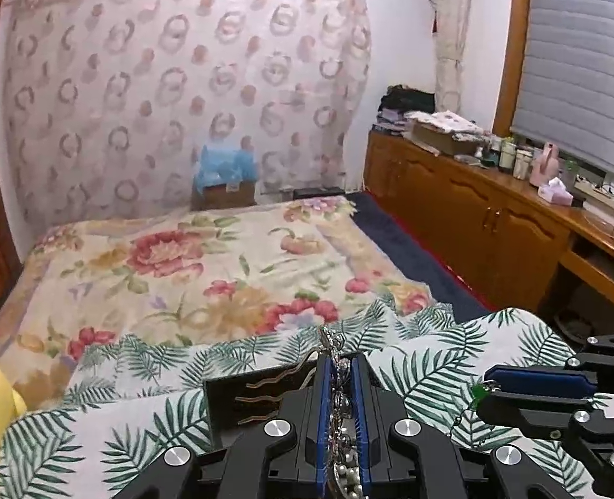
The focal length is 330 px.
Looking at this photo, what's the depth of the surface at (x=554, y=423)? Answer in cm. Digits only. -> 8.9
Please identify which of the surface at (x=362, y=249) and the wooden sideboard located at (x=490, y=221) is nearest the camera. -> surface at (x=362, y=249)
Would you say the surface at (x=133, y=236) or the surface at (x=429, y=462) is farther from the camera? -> surface at (x=133, y=236)
